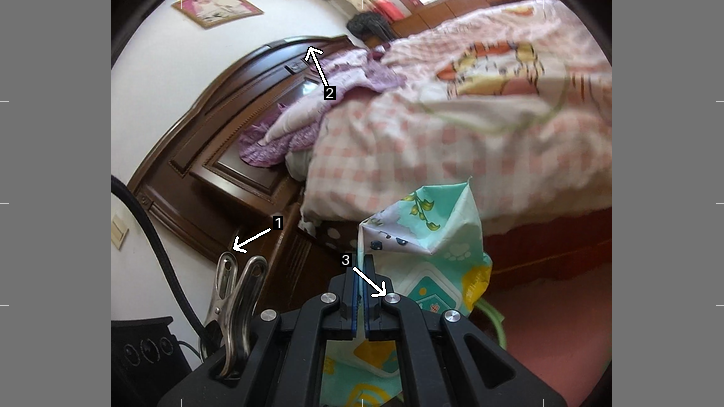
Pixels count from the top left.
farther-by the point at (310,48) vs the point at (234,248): 451 mm.
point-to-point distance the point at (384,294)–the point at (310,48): 1543 mm.
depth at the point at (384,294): 80 mm.
